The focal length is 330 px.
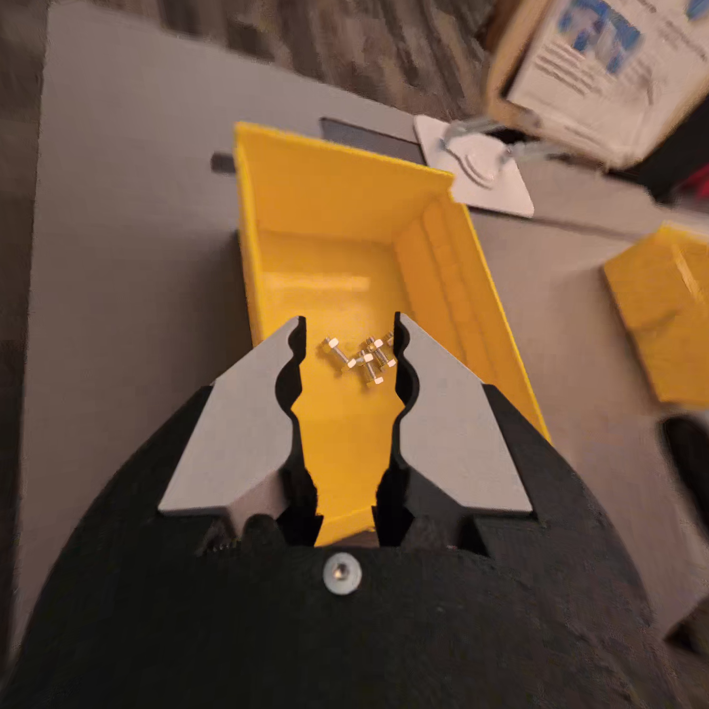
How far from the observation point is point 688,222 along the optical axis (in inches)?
40.03

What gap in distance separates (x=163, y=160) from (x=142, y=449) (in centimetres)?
33.8

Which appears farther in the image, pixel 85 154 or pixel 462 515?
pixel 85 154

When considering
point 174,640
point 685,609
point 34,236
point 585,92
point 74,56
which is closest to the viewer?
point 174,640

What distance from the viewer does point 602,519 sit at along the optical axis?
6.2cm

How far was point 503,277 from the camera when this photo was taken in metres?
0.479

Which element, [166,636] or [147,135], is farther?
[147,135]

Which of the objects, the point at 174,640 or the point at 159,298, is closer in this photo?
the point at 174,640

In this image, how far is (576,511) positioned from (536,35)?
0.425 metres

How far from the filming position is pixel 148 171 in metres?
0.296

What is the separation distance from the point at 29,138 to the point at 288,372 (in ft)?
4.609

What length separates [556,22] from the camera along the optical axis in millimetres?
295

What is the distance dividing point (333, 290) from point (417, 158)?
288mm

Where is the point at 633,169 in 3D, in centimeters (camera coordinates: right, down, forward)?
(82.8, -55.2, 96.1)

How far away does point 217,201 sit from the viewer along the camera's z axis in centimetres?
31.7

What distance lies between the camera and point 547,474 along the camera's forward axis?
70 mm

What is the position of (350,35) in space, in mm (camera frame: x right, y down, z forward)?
(-23, -1788, 1775)

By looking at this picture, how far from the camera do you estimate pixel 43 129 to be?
0.875 ft

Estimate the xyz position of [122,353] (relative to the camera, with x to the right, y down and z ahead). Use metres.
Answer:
(-0.176, -0.001, 0.245)

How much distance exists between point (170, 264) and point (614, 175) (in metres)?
1.240

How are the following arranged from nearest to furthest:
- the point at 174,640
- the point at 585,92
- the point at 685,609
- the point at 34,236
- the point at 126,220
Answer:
the point at 174,640 → the point at 34,236 → the point at 126,220 → the point at 585,92 → the point at 685,609

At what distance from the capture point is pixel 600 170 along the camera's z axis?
103.1 centimetres

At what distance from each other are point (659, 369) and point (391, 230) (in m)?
0.532
